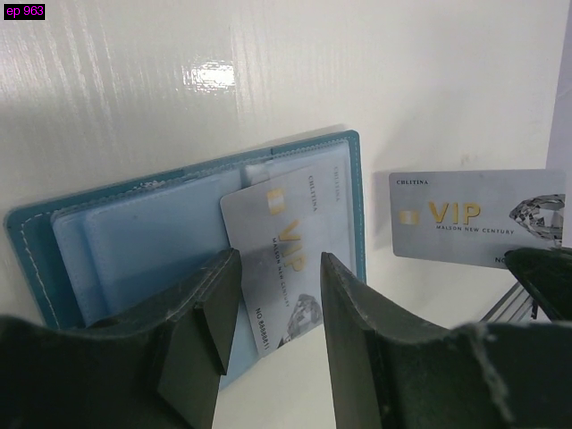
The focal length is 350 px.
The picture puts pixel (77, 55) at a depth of 4.4 inches.
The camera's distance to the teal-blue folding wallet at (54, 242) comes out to 4.6 inches.
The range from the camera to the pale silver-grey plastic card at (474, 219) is 7.4 inches.
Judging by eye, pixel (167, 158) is 5.4 inches from the camera.
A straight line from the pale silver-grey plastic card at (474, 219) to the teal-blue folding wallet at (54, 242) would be 7.5 inches long.
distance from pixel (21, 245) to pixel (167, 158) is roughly 2.2 inches
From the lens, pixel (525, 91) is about 15.3 inches away.
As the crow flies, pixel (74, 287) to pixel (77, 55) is 3.0 inches.
